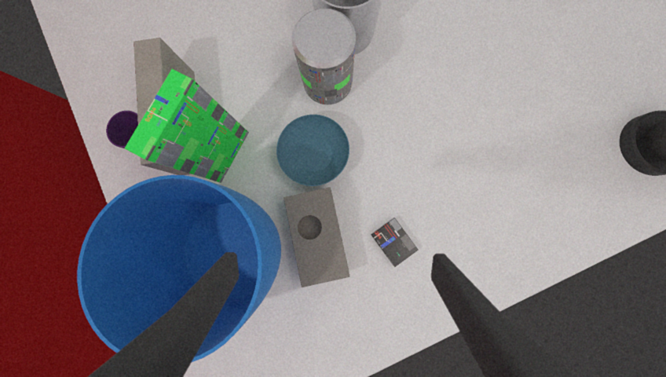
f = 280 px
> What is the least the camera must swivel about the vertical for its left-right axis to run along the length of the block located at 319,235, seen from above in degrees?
About 78°.
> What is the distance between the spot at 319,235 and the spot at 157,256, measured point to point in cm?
About 20.7 centimetres.
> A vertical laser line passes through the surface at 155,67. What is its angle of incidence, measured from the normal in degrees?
About 0°.
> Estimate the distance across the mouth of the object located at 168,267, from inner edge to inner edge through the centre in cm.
About 16.4 centimetres.
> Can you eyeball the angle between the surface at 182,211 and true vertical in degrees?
About 9°.
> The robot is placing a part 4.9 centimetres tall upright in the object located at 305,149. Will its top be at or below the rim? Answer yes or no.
No.
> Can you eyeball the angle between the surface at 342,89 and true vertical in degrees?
About 0°.
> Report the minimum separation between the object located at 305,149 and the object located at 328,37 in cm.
About 2.7 centimetres.
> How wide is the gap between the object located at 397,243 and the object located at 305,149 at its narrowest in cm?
About 9.3 centimetres.
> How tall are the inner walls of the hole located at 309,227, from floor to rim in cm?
About 2.2 centimetres.
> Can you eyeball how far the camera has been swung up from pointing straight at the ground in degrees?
About 7°.
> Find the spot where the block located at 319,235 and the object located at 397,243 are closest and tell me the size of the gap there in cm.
About 4.1 centimetres.
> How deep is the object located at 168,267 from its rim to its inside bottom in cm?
About 14.6 centimetres.
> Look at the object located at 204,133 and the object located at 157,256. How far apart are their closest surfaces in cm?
About 1.4 centimetres.
